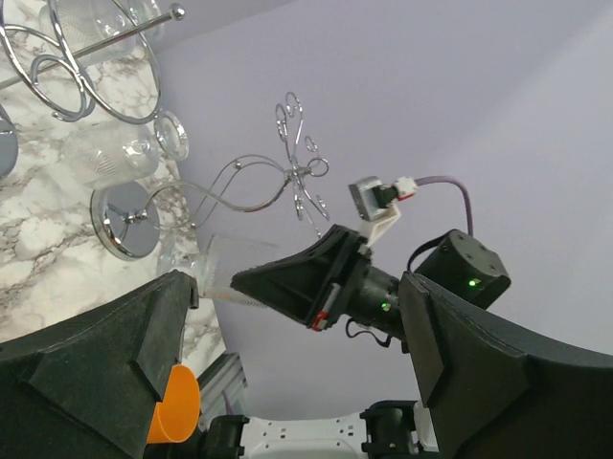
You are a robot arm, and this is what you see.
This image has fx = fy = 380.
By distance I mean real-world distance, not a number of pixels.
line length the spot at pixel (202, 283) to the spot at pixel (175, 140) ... 163mm.
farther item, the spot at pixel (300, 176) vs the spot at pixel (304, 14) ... The spot at pixel (304, 14).
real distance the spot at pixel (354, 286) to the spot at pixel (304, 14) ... 690mm.
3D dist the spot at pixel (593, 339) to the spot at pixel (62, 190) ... 975mm.
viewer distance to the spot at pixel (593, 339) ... 730mm.
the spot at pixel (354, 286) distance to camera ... 348mm.
